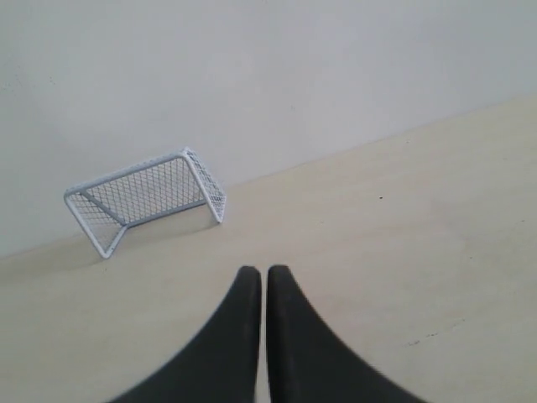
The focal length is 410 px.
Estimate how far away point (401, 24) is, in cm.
61.8
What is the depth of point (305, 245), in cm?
51.4
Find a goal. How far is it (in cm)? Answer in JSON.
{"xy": [166, 185], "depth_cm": 71.3}
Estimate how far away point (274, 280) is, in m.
0.10
